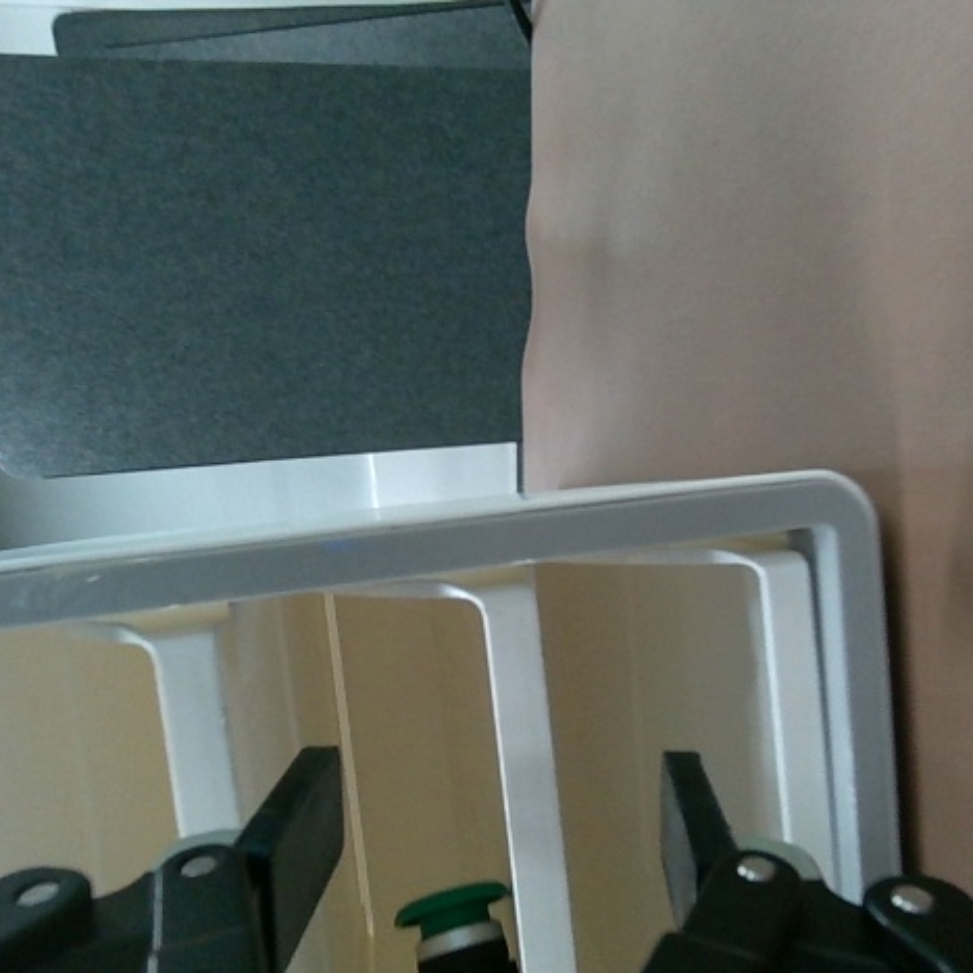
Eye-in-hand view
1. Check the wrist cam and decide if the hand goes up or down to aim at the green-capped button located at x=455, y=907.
Down
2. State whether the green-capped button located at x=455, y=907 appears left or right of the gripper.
Left
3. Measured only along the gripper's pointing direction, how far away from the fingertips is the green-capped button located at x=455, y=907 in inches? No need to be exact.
2 inches
